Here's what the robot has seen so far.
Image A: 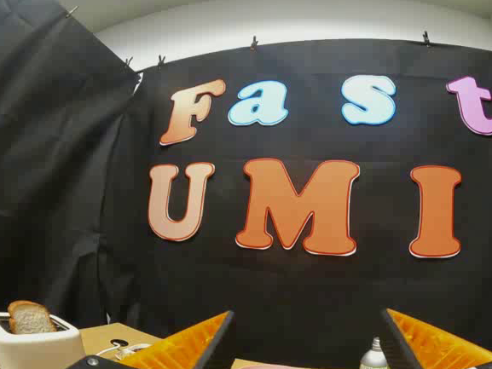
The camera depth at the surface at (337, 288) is 692 millimeters.
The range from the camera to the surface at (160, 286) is 957 millimeters.
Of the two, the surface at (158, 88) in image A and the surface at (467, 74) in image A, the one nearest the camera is the surface at (467, 74) in image A.
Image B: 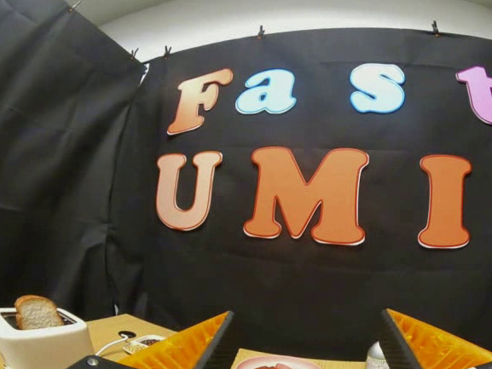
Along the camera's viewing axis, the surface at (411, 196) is 684 millimeters out.
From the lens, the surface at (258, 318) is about 766 millimeters away.
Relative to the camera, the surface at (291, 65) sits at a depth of 1031 millimeters.
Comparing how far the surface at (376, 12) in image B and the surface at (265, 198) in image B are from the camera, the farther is the surface at (376, 12) in image B.
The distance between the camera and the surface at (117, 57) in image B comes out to 1336 millimeters.
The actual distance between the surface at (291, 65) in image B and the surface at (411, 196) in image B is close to 748 millimeters.
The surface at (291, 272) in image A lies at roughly 762 millimeters from the camera.
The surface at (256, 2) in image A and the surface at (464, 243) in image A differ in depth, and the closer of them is the surface at (464, 243) in image A.
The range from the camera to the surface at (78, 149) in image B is 1093 millimeters.
